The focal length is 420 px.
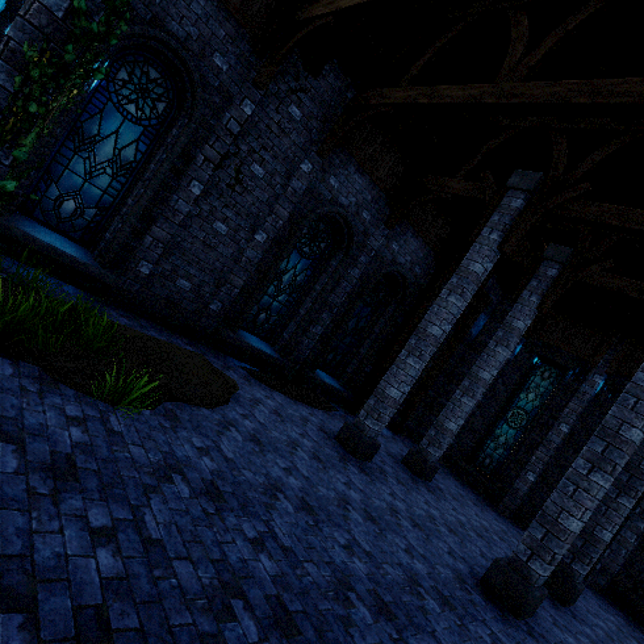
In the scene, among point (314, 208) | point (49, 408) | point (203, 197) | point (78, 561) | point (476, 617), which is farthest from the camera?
point (314, 208)

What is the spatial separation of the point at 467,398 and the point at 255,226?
702cm

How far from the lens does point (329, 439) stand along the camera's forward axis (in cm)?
917

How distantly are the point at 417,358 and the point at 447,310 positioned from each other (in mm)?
1216

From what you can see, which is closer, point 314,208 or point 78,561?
point 78,561

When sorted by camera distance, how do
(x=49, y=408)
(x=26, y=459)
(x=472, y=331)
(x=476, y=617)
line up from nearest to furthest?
(x=26, y=459)
(x=49, y=408)
(x=476, y=617)
(x=472, y=331)

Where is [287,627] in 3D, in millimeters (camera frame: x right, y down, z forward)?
(-267, 2365, 3178)

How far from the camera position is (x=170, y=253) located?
9.03 m

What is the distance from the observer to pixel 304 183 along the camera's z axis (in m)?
10.1

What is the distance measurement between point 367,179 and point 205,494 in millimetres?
9138

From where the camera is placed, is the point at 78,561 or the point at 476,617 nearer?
the point at 78,561

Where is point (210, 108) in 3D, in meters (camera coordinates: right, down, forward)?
(-2.16, -4.18, 8.44)

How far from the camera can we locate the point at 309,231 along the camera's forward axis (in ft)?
36.9

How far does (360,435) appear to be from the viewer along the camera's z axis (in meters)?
9.02

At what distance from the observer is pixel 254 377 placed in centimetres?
1026

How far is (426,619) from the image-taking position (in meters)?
4.52

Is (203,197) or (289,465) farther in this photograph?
(203,197)

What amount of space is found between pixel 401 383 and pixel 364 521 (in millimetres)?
3586

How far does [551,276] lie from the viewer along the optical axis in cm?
1110

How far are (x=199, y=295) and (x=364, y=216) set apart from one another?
16.2 feet

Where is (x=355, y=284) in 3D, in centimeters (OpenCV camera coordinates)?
(99, -109, 1231)

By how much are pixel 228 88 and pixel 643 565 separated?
15817mm

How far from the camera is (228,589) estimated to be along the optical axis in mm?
3188
